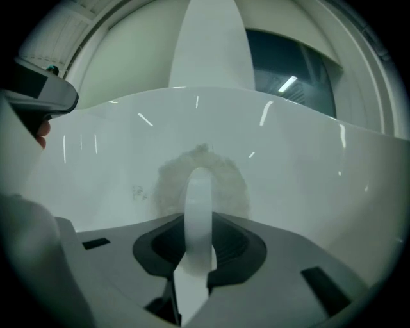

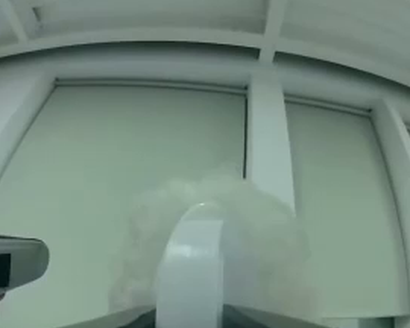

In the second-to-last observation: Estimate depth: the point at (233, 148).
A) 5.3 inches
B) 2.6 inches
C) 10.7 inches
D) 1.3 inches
A
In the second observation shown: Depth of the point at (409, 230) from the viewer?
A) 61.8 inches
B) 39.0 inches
B
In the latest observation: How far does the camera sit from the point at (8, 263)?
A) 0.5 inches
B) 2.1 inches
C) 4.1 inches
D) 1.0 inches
C
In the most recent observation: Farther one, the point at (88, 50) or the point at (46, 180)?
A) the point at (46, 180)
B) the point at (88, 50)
B
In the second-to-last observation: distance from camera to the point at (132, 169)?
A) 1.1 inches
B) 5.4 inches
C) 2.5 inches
B
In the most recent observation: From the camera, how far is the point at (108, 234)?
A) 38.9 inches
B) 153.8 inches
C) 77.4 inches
A
